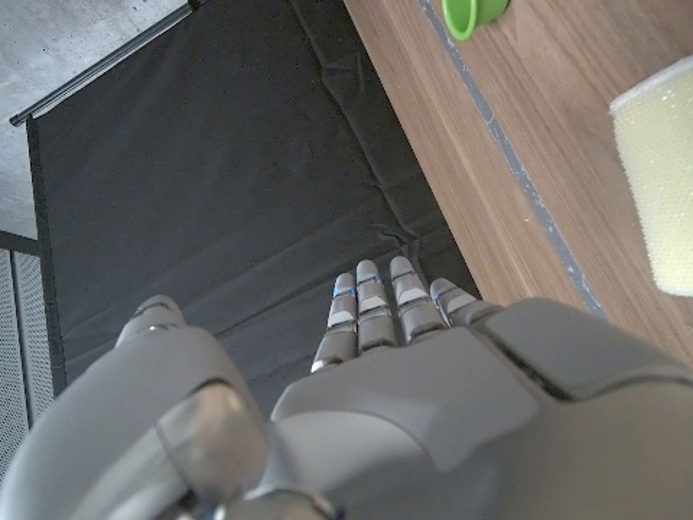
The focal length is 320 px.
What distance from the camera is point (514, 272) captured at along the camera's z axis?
1.346 feet

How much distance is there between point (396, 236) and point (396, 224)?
21 mm

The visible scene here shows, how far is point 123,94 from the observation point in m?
0.81

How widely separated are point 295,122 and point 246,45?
0.25 meters

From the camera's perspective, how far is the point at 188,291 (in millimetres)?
651

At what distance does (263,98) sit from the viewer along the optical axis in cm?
73.1

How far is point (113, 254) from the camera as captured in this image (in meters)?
0.70

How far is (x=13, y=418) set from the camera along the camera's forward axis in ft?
3.58

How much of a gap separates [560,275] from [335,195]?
41.9 cm

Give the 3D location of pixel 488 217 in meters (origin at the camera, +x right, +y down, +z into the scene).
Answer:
(0.181, -0.050, 0.424)

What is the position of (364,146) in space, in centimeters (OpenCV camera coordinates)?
(3.5, -21.1, 66.0)

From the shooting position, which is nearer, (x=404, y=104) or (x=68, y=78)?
(x=404, y=104)

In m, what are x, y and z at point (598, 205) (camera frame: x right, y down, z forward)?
(0.185, -0.036, 0.248)

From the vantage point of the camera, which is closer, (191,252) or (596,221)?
(596,221)

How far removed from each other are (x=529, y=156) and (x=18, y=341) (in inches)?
69.86

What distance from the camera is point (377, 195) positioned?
2.072 ft

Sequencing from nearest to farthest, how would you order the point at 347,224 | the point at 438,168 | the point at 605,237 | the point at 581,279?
the point at 605,237
the point at 581,279
the point at 438,168
the point at 347,224

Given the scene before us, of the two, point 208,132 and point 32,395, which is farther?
point 32,395

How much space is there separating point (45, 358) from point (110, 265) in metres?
1.01

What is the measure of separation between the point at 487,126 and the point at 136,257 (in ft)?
2.35

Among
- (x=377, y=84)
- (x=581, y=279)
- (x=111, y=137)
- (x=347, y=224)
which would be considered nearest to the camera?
(x=581, y=279)

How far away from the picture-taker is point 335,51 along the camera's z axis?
726 millimetres

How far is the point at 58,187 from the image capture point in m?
0.78
